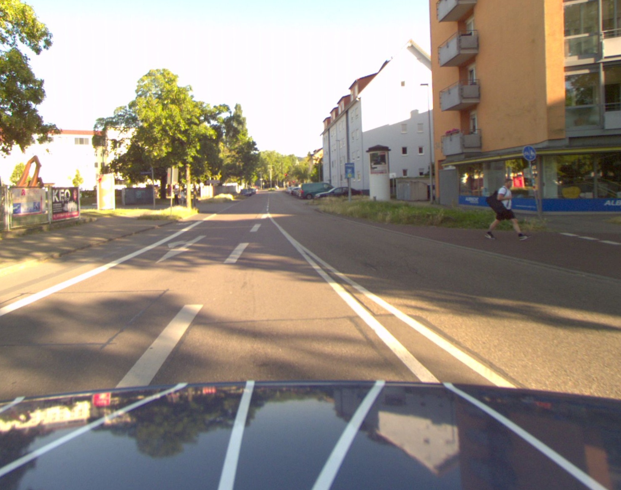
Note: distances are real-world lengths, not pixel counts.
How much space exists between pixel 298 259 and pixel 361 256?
1629 millimetres

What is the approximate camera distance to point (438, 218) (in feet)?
49.6

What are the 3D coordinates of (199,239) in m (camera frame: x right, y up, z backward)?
(-4.01, 0.20, -13.15)

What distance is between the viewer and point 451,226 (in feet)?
48.5

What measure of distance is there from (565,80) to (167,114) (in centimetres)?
1985

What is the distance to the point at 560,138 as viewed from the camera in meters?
16.4

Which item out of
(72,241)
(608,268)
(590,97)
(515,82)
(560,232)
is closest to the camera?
(608,268)

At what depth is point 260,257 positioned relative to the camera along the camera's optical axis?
30.9ft

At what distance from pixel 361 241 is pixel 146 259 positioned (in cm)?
641

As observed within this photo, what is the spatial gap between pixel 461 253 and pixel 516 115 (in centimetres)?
1224

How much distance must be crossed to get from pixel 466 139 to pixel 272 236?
1438 cm

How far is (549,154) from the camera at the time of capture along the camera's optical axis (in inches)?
653

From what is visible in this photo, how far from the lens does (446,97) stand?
23600 millimetres

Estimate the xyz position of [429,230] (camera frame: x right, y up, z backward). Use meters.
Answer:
(4.05, 0.60, -14.70)

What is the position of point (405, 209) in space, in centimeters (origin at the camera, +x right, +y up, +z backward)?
(446, 185, -2000)

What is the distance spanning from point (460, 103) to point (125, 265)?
20074 mm

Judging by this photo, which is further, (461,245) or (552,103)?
(552,103)

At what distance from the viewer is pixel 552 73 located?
16.0 m

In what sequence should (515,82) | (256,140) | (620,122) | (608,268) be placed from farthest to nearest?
1. (256,140)
2. (515,82)
3. (620,122)
4. (608,268)

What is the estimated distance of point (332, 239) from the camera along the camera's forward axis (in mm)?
12583

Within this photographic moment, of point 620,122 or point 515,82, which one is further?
point 515,82

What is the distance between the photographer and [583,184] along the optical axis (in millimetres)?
21590
